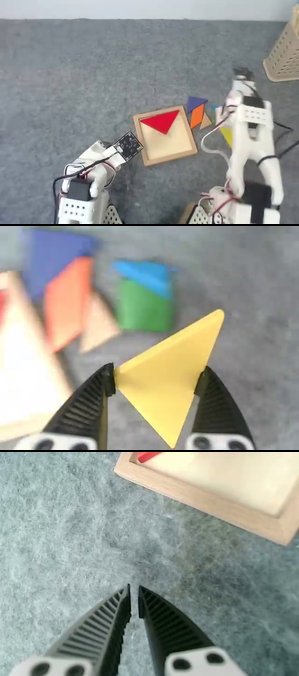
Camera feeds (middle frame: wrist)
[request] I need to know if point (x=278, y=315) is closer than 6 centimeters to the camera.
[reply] no
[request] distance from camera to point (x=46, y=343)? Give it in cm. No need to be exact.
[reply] 15 centimeters.
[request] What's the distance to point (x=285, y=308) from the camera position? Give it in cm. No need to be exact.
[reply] It's roughly 15 centimeters from the lens.
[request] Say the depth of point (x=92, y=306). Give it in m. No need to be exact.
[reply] Point (x=92, y=306) sits about 0.15 meters away.
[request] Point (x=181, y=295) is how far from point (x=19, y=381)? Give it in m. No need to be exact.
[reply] Around 0.14 meters, point to point.
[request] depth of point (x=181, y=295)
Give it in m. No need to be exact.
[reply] Roughly 0.15 meters from the viewpoint.
